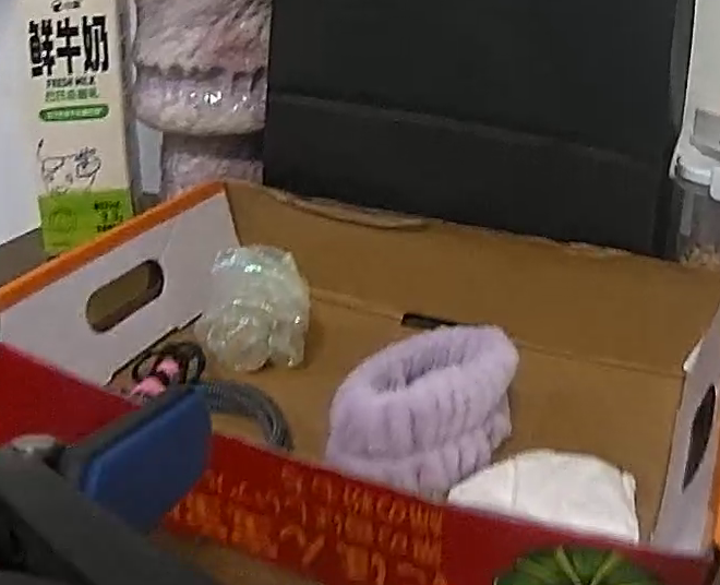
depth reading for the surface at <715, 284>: 40.7 cm
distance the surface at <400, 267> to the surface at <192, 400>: 36.8 cm
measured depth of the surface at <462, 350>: 36.9 cm
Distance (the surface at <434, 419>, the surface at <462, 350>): 4.8 cm
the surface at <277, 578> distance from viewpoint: 30.8 cm
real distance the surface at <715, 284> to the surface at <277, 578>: 27.1 cm
